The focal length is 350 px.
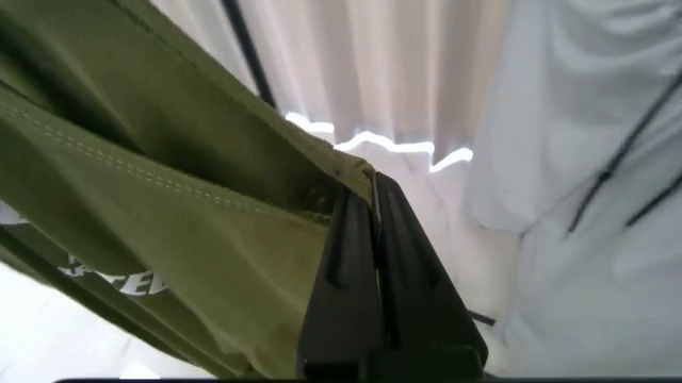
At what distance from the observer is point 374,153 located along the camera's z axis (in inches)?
55.37

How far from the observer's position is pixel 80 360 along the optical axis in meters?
1.103

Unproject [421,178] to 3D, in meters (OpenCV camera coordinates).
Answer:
(0.310, -0.058, 1.293)

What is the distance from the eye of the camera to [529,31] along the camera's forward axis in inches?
14.91

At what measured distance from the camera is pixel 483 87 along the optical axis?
1065 mm

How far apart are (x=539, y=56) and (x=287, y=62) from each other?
110.2 centimetres

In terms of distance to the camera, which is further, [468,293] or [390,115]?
[390,115]

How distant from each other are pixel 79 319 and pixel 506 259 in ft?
4.769

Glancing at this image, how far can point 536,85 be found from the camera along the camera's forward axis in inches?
15.35

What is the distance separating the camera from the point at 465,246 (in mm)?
1103

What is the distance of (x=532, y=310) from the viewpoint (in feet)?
1.713

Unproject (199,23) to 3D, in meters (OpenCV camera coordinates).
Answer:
(-0.544, -0.666, 1.332)

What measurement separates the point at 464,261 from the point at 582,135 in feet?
2.633

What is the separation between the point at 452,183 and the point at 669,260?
1.029 metres

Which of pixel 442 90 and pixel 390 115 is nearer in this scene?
pixel 442 90

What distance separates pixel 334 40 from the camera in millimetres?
1149

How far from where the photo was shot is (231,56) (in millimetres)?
1399

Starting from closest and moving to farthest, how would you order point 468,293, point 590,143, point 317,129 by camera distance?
point 590,143, point 468,293, point 317,129

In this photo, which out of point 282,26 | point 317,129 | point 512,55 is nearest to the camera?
point 512,55

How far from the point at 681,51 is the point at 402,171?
3.609 feet

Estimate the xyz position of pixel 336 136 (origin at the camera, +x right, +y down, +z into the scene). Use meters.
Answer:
(-0.012, -0.243, 1.467)

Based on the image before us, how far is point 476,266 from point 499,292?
3.75 inches
